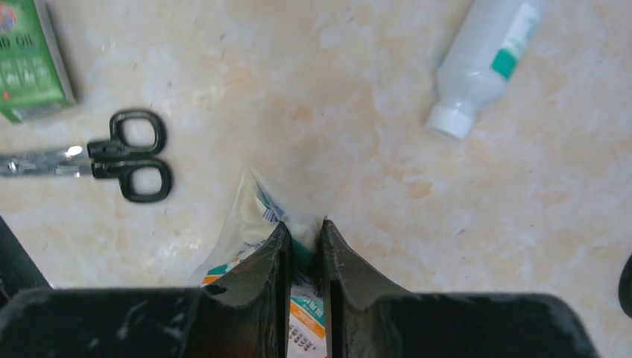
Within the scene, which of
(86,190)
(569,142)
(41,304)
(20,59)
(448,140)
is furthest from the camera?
(569,142)

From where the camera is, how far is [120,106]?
0.207 metres

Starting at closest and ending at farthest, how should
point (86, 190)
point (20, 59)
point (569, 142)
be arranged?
1. point (20, 59)
2. point (86, 190)
3. point (569, 142)

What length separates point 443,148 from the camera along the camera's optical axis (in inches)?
10.08

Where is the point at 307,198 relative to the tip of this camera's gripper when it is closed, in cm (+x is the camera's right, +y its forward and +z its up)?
(-0.3, 9.5, 0.7)

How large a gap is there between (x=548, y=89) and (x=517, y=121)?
0.036 meters

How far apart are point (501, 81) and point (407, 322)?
21.9 cm

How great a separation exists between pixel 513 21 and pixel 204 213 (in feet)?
0.784

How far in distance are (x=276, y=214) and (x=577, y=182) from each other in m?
0.296

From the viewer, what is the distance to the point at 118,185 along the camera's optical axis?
8.53 inches

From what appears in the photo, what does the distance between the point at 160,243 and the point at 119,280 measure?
0.041 metres

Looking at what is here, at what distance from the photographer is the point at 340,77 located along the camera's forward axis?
229 millimetres

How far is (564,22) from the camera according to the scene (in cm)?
25.1

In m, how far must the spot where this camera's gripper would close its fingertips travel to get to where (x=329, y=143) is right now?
0.102

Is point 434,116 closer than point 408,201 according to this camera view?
Yes

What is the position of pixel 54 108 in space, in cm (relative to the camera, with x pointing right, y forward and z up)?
(-15.8, 19.2, 4.4)

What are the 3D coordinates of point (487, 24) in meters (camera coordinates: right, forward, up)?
(0.109, 0.203, 0.100)

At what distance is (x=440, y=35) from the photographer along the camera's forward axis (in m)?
0.235

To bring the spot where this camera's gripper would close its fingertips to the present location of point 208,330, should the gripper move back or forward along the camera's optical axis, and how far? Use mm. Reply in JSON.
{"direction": "back", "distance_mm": 113}

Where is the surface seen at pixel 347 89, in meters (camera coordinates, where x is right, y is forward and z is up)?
(0.023, 0.232, 0.066)

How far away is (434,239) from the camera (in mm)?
273

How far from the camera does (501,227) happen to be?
11.17 inches

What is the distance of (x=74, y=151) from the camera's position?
0.206 meters

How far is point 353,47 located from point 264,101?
73 mm

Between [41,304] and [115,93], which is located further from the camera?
[115,93]

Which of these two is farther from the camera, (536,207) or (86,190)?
(536,207)

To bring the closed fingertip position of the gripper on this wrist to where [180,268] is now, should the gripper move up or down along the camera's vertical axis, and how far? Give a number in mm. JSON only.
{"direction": "down", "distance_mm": 44}
